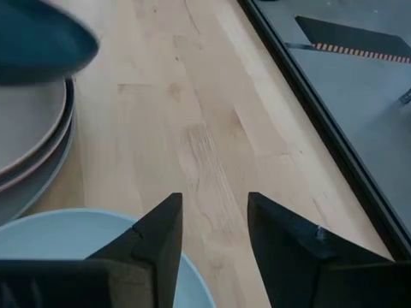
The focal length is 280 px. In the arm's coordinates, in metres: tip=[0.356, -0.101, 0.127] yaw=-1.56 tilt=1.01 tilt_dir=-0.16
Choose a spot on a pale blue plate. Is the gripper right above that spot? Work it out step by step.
Pale blue plate: at (58, 248)
Going straight down, the gripper lands at: (155, 276)
Gap right in the picture ≈ -0.073 m
Gap up in the picture ≈ 0.013 m
Picture right, in the arm's axes = (cos(yaw), sin(yaw)) = (cos(-1.56), sin(-1.56)) = (0.011, -1.000)
Picture up, in the arm's axes = (-sin(yaw), cos(yaw)) = (1.000, 0.011)
Move = gap right · picture right + gap up · picture up = -0.073 · (0.011, -1.000) + 0.013 · (1.000, 0.011) = (0.012, 0.073) m
New position = tip + move = (0.356, -0.101) + (0.012, 0.073) = (0.368, -0.028) m
Distance to move = √(0.012² + 0.073²) = 0.074 m
Lined up (within 0.02 m)? 0.074 ≥ 0.02, so no
